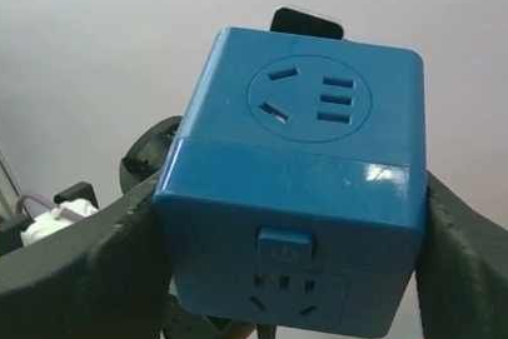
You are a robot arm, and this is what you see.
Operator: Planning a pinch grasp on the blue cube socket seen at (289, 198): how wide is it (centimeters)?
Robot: 5.7 centimeters
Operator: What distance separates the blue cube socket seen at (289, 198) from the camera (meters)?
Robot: 0.113 meters
